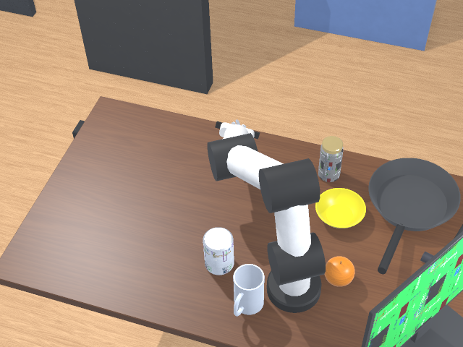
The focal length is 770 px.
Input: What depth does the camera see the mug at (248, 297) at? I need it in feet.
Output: 5.9
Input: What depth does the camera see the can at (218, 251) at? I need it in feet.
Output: 6.0
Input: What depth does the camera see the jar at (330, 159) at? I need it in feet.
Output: 6.7
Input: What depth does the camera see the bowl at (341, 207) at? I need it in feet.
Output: 6.7
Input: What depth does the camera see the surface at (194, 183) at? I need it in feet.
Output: 7.0
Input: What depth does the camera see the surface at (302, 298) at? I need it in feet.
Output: 6.0
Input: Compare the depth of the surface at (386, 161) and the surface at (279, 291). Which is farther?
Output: surface at (386, 161)
